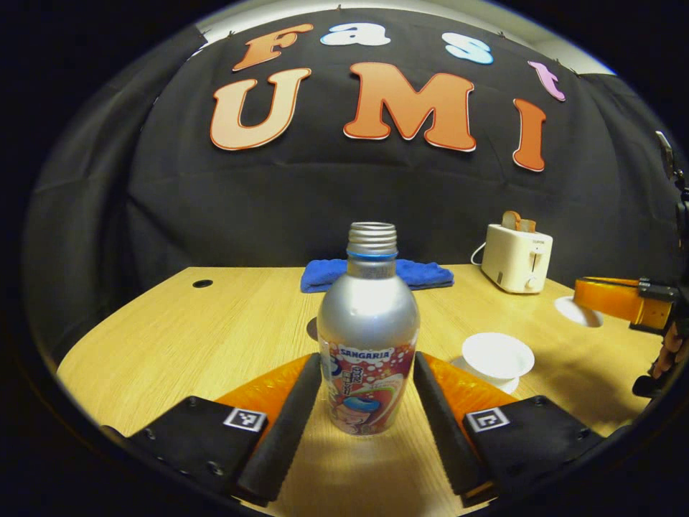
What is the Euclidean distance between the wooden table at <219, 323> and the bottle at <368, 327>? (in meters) 0.307m
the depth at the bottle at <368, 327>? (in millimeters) 107mm
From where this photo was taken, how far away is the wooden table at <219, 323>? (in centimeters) 31.4cm
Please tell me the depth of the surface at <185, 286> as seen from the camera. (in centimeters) 44.3cm
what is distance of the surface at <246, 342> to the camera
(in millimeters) 275mm
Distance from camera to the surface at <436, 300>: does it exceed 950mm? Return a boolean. false
